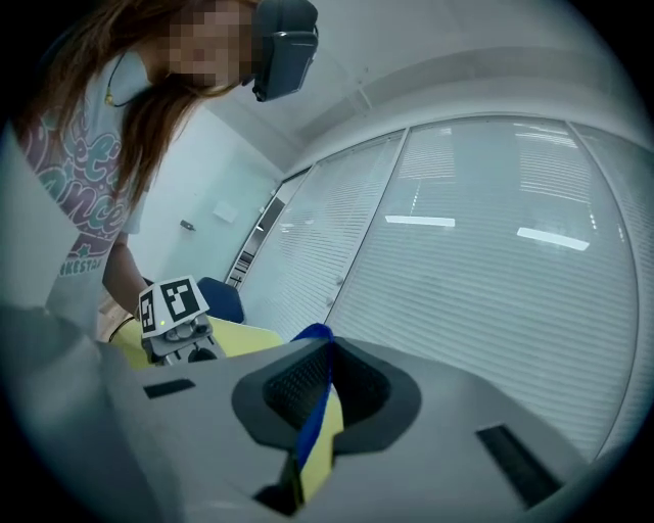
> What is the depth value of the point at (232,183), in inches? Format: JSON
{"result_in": 70.8}
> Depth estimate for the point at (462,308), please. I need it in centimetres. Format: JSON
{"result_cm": 32.9}
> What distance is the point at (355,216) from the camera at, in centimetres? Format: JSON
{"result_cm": 78.3}
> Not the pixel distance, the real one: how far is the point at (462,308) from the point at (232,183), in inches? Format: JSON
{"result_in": 100.5}
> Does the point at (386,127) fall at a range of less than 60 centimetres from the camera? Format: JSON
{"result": false}
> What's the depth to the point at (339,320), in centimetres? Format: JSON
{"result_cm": 56.4}
